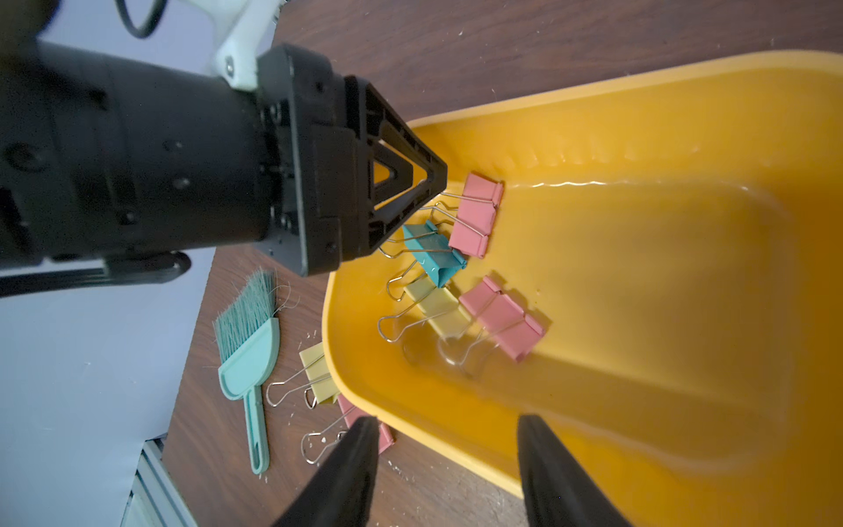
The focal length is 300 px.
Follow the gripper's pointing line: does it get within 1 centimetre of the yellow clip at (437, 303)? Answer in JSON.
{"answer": false}
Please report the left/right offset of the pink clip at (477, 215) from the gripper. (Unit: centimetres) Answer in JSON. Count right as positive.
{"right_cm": 3.0}
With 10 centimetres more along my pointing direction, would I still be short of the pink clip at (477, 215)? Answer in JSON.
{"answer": true}
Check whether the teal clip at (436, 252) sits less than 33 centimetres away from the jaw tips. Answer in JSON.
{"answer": true}
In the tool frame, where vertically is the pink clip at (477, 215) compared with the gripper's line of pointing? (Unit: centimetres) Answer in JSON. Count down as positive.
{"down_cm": -2.2}
